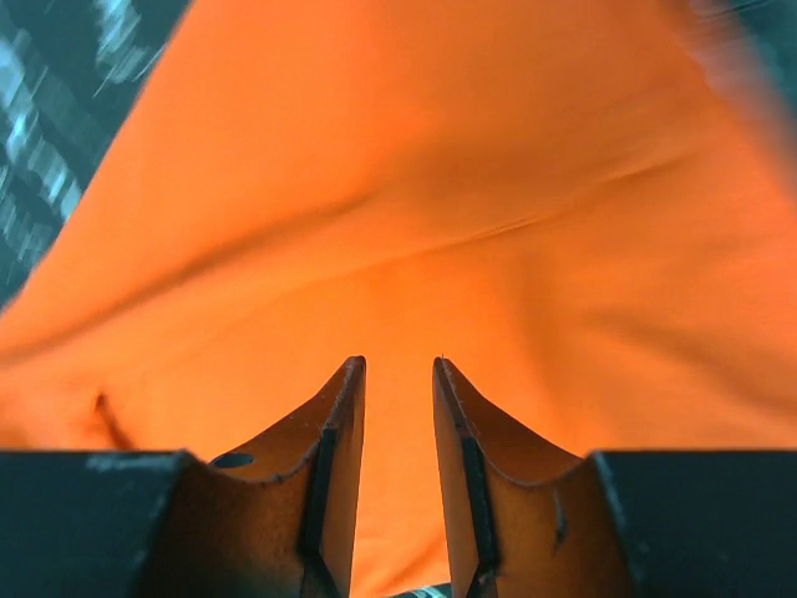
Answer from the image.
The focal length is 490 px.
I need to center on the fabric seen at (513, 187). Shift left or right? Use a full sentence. The fabric seen at (513, 187) is positioned to the gripper's right.
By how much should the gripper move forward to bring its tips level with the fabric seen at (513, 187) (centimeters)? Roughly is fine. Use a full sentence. Moving straight along its axis, the tool tip reaches the level of the fabric seen at (513, 187) after 6 centimeters.
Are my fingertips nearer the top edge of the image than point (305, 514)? Yes.
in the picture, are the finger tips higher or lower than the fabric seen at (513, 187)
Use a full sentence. In the picture, the finger tips appear lower than the fabric seen at (513, 187).
